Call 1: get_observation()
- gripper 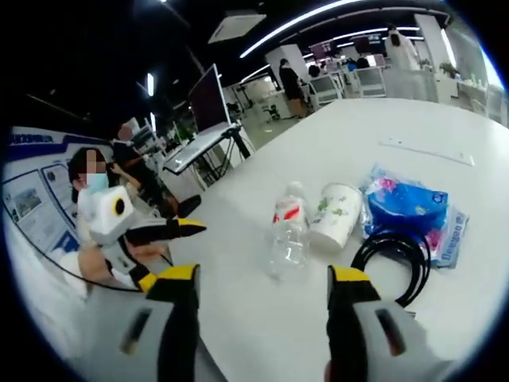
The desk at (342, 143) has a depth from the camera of 0.44 m.
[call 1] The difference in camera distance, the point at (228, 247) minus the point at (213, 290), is 0.07 m.
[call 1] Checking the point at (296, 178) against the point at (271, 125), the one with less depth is the point at (296, 178).
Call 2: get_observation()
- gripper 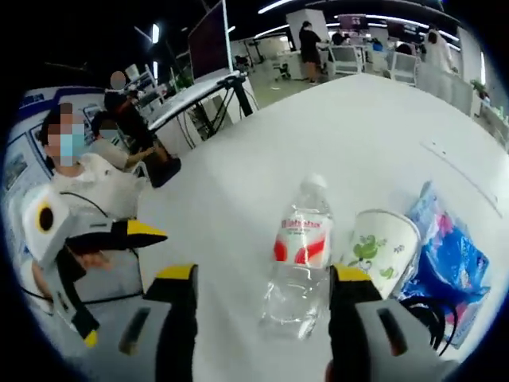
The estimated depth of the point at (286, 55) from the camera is 2.92 m.
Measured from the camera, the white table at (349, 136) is 0.29 m away.
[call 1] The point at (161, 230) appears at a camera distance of 0.23 m.
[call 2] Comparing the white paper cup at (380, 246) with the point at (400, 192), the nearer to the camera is the white paper cup at (380, 246).
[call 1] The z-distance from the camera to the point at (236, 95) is 4.79 m.
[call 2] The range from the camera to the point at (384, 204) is 0.18 m.
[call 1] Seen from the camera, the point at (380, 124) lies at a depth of 0.43 m.
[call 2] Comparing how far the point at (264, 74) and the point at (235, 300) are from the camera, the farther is the point at (264, 74).
